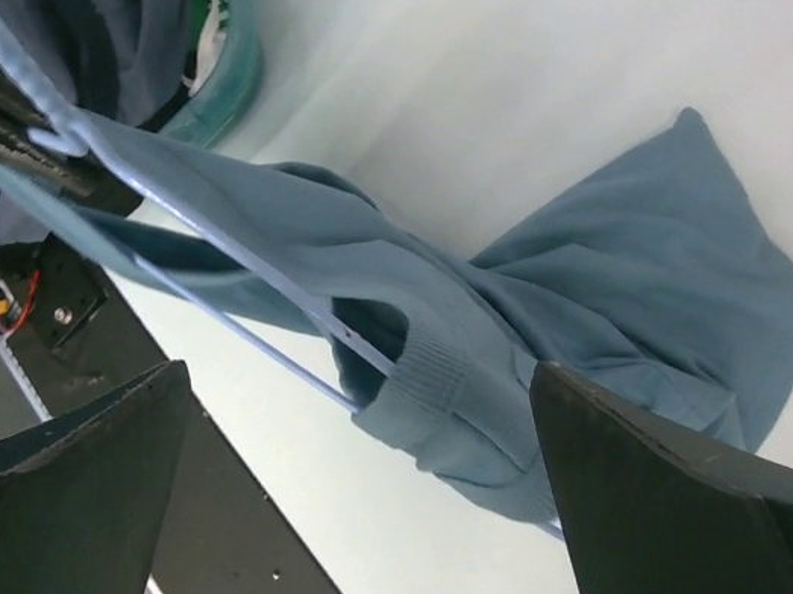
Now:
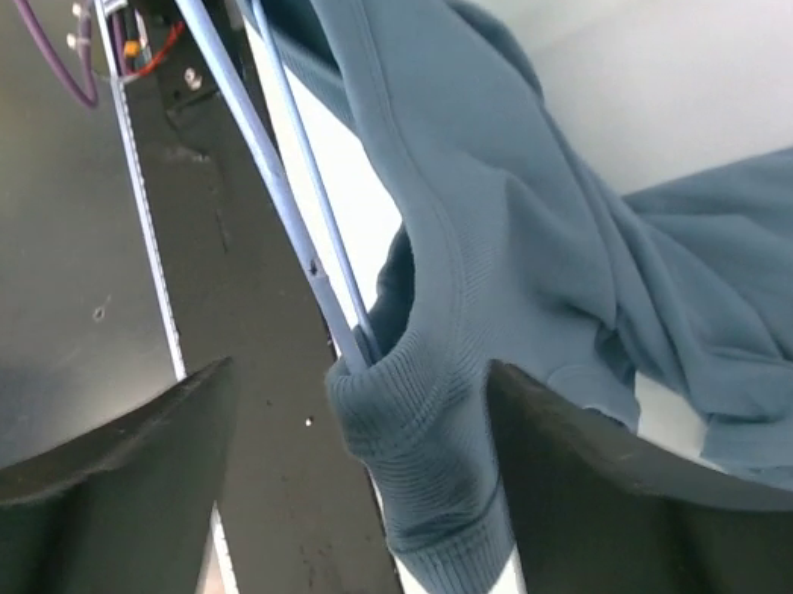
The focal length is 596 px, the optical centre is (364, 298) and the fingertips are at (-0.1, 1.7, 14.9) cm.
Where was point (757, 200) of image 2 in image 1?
[580, 227]
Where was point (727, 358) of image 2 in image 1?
[598, 369]
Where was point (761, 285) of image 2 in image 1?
[608, 297]
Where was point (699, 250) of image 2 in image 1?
[548, 283]
